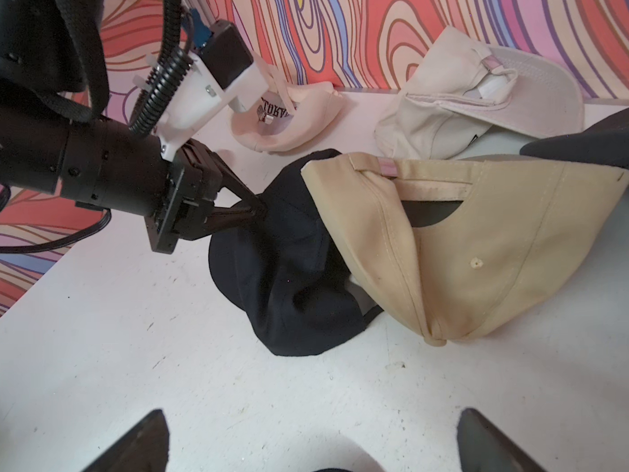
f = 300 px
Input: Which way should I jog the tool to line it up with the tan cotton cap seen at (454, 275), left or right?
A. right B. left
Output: A
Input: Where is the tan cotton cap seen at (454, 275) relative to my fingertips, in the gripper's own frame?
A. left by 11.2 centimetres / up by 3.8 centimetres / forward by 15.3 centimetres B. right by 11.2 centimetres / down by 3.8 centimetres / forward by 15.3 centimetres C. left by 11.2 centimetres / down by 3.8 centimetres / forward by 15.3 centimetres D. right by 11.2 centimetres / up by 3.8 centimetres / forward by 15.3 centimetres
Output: B
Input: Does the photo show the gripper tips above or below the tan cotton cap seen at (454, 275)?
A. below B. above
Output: A
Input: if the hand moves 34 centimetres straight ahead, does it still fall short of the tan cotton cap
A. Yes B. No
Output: B
